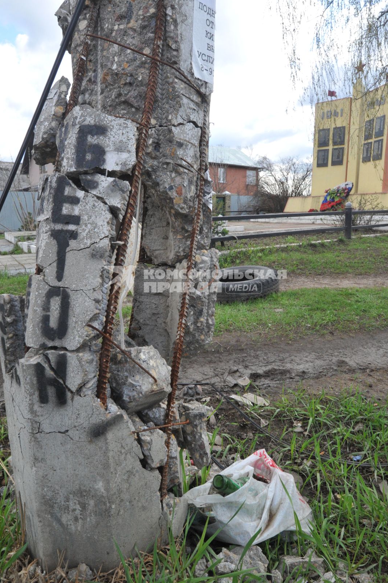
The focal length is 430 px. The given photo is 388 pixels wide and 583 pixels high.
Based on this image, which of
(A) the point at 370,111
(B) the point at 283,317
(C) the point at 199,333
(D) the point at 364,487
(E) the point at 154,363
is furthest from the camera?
(A) the point at 370,111

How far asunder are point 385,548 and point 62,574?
1.29 m

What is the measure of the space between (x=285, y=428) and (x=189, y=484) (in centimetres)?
92

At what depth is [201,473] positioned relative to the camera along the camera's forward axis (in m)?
2.03

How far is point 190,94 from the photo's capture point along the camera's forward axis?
201cm

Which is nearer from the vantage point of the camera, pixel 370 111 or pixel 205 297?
pixel 205 297

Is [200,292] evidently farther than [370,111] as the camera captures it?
No

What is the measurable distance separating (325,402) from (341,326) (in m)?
1.93

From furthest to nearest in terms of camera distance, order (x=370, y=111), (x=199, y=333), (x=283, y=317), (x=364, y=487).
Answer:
(x=370, y=111), (x=283, y=317), (x=199, y=333), (x=364, y=487)

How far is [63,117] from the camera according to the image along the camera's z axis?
185cm

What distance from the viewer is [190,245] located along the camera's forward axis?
2.06m

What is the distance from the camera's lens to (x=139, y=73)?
1.92 metres

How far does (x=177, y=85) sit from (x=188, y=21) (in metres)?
0.33

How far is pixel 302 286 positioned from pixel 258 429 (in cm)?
450

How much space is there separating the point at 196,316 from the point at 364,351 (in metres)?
2.38

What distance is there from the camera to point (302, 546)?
1.80 meters

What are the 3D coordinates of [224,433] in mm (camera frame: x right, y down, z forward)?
(191, 893, 2694)

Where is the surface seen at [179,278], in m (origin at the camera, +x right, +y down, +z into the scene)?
(-0.08, -0.07, 2.35)

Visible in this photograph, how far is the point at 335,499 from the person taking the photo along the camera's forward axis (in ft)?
7.10

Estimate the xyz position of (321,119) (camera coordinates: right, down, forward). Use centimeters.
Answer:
(237, -321, 787)

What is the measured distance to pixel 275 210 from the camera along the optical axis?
80.5 feet

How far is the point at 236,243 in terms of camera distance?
31.0ft

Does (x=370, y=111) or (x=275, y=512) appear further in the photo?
(x=370, y=111)
